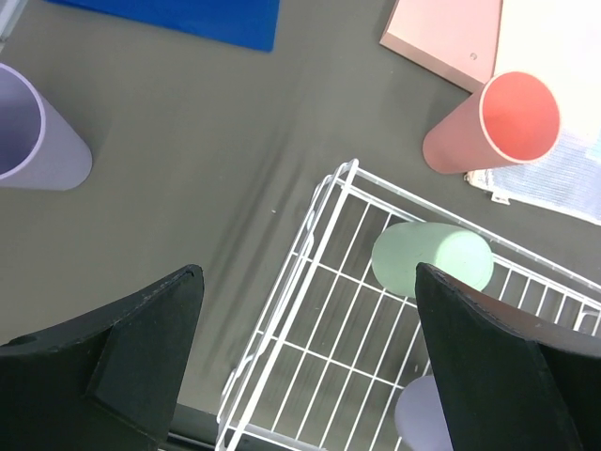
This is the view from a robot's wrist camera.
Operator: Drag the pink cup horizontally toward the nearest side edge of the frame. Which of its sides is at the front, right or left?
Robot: right
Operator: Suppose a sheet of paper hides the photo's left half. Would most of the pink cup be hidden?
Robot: no
